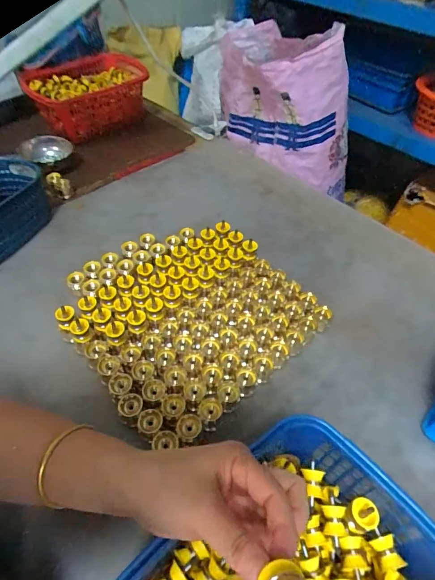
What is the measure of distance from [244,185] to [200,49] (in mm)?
624

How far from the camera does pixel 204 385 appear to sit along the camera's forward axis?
45.2 cm

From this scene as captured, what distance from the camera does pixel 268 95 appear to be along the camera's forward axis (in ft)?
2.58

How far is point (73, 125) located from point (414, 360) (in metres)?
0.84

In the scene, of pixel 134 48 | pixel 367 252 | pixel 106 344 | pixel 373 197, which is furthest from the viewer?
pixel 373 197

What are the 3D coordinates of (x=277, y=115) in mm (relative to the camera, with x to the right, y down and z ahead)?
(134, -393, 795)

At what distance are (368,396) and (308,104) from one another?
22.53 inches

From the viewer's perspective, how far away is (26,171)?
0.65m

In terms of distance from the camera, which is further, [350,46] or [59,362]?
[350,46]

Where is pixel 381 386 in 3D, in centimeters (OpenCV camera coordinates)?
(23.0, 13.5, 49.5)

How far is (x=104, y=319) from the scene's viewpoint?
481 mm

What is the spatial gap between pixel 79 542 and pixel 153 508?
0.21m

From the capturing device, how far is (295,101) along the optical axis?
70.3 cm

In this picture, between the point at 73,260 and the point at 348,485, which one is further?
the point at 73,260

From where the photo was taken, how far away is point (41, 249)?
0.61m

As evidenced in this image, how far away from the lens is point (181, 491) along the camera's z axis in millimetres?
218

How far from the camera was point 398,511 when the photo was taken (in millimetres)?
304

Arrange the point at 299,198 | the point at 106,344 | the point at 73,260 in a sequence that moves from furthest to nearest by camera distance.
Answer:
the point at 299,198 > the point at 73,260 > the point at 106,344

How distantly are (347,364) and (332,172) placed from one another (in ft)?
1.71

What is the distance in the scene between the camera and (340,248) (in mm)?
664

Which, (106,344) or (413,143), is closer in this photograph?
(106,344)

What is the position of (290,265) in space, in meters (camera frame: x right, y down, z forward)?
(0.133, -0.045, 0.643)

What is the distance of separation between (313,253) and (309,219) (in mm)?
92
